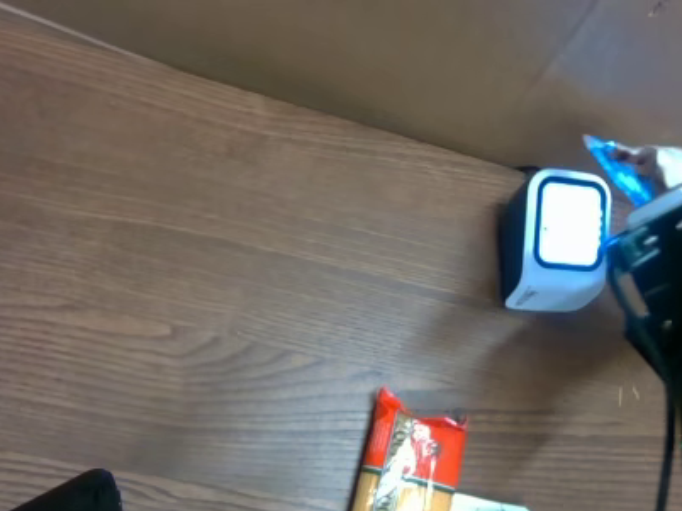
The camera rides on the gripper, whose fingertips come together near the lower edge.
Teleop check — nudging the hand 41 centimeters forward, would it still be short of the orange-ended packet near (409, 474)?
no
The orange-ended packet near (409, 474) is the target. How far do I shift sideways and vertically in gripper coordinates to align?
right by 0.4 centimeters / down by 25.2 centimeters
